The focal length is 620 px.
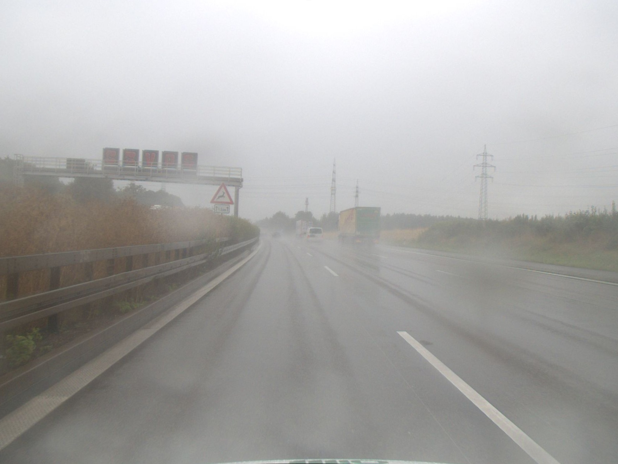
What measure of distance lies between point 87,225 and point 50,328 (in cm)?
164

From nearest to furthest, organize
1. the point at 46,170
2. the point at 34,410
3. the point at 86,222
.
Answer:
the point at 34,410, the point at 86,222, the point at 46,170

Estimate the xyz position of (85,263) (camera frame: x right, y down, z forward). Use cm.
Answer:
(-350, 48, 975)

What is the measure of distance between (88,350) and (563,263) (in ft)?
93.0

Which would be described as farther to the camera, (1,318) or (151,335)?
(151,335)

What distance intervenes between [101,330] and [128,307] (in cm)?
207

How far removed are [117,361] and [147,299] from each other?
4394 millimetres

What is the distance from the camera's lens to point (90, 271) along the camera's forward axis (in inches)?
386

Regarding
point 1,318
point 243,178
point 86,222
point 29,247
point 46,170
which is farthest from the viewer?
point 46,170

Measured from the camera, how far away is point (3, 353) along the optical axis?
6.60 m

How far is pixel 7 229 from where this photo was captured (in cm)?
703

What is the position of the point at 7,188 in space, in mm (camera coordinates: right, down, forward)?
(-3464, -477, 7155)

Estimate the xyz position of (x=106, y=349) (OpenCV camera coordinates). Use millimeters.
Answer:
(-2490, 1379, 7662)

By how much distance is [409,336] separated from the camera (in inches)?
356

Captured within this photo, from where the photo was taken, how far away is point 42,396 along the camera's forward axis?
550 cm

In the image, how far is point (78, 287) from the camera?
8933 millimetres

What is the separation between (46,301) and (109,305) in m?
2.88

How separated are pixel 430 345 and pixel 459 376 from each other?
1679 mm

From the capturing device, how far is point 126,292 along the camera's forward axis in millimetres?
12168

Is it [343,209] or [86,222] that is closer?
[86,222]

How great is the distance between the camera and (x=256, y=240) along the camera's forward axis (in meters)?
30.6

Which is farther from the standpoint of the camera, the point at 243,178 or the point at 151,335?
the point at 243,178

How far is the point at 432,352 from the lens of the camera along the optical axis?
776cm
